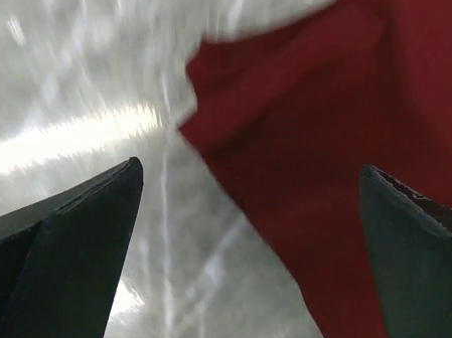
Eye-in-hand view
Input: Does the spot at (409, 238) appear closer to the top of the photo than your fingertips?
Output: No
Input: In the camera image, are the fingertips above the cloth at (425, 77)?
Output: No
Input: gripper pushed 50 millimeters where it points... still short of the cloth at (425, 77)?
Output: Yes
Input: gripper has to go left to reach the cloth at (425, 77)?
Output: No
